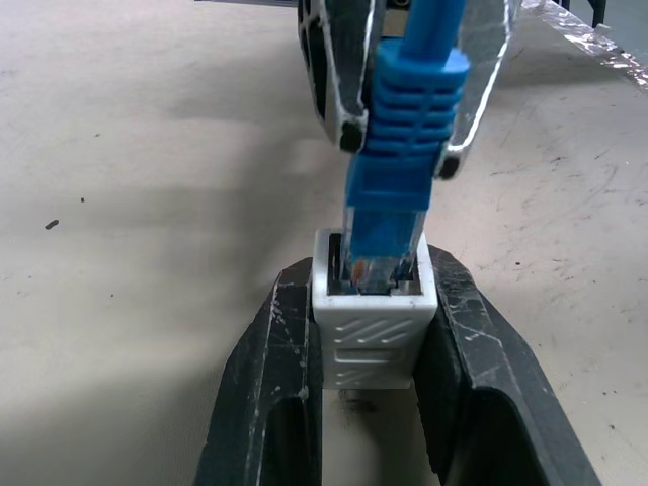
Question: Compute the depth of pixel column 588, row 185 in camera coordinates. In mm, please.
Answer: 120mm

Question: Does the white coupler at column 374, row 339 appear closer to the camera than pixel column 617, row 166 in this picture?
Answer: Yes

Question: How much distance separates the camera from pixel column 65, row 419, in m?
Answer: 0.08m

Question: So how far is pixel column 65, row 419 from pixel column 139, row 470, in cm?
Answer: 2cm

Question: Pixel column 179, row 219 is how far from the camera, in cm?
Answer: 11cm

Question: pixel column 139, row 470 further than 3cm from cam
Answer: Yes

